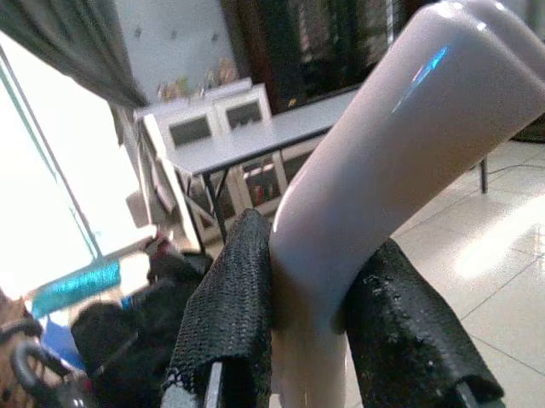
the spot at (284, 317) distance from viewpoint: 7 cm
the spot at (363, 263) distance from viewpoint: 7 cm
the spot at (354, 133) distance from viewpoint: 6 cm
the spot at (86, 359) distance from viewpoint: 91 cm
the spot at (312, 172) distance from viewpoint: 7 cm
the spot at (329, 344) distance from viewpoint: 8 cm
